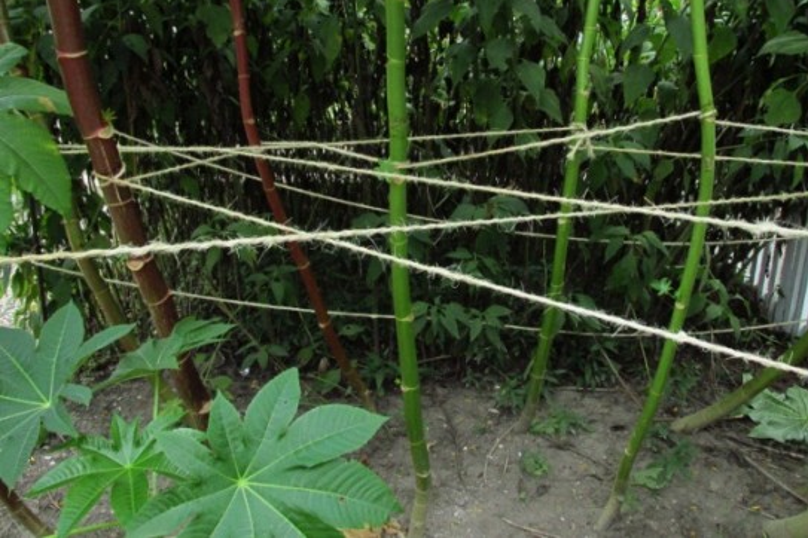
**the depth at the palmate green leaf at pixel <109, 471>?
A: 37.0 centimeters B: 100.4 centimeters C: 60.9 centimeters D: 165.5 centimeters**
B: 100.4 centimeters

